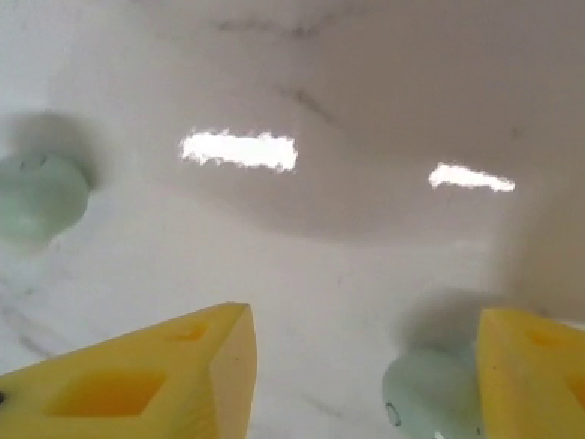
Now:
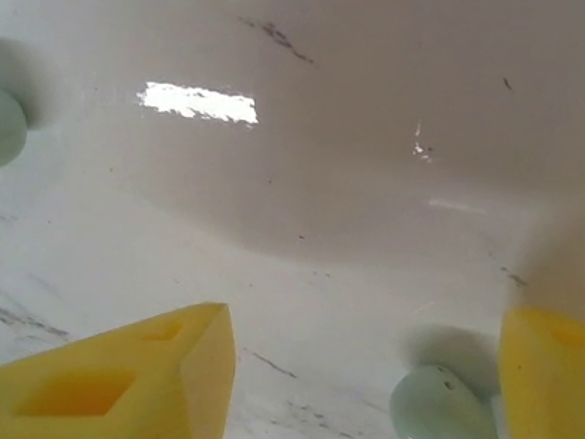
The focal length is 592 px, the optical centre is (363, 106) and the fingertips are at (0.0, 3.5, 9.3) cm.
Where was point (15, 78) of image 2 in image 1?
[77, 149]
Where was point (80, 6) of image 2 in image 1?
[132, 83]
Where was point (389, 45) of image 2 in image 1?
[405, 103]
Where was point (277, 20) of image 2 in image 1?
[304, 86]
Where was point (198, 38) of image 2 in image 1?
[235, 104]
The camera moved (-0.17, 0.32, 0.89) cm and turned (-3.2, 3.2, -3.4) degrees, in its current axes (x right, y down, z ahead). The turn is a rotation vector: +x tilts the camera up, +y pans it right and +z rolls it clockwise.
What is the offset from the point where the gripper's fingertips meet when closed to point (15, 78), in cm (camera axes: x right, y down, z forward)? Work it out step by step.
Same point in image 1: (77, 149)
Lens distortion: small
Corrected for the turn = (77, 149) rotated by (3.2, -3.2, 3.4) degrees = (34, 98)
Disparity in y = 98 - 78 = 20 px
Pixels from centre = 98 - 106 = -8 px
Depth = (focal length · move down - pixels from centre · move ahead) / disparity = (592 · 0.32 - (-8) · 0.89) / 20 = (189.44 - (-7.12)) / 20 = 196.56 / 20 = 9.8 cm
Right of the camera = (x - centre x) · depth / focal length = (15 - 363) · 9.8 / 592 = -5.8 cm
Down from the camera = (y - centre y) · depth / focal length = (78 - 106) · 9.8 / 592 = -0.5 cm
From the fingertips = (right, down, depth) - fingertips = (-5.8, -0.5, 9.8) - (0.0, 3.5, 9.3) = (-5.8, -4.0, 0.5) cm
Is that point where the fingertips would close? no
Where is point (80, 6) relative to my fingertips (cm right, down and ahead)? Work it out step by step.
Same point in image 1: (132, 83)
Lens distortion: small
Corrected for the turn = (132, 83) rotated by (3.2, -3.2, 3.4) degrees = (95, 34)
Disparity in y = 34 - 6 = 28 px
Pixels from centre = 34 - 106 = -72 px
Depth = (focal length · move down - pixels from centre · move ahead) / disparity = (592 · 0.32 - (-72) · 0.89) / 28 = (189.44 - (-64.08)) / 28 = 253.52 / 28 = 9.1 cm
Right of the camera = (x - centre x) · depth / focal length = (80 - 363) · 9.1 / 592 = -4.4 cm
Down from the camera = (y - centre y) · depth / focal length = (6 - 106) · 9.1 / 592 = -1.5 cm
From the fingertips = (right, down, depth) - fingertips = (-4.4, -1.5, 9.1) - (0.0, 3.5, 9.3) = (-4.4, -5.0, -0.2) cm
Is that point where the fingertips would close? no
